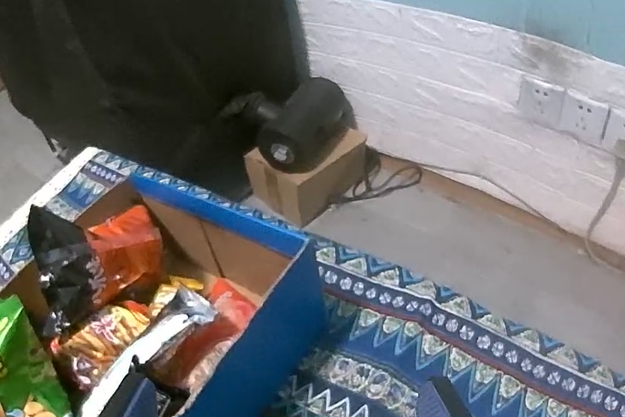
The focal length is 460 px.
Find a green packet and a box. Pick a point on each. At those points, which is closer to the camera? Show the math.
Green packet: at (26, 406), depth ~ 28.6 cm
Box: at (297, 196), depth ~ 94.9 cm
Depths: 28.6 < 94.9
Closer: green packet
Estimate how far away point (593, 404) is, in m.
0.304
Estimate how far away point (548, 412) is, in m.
0.320
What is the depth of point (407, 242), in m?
0.939
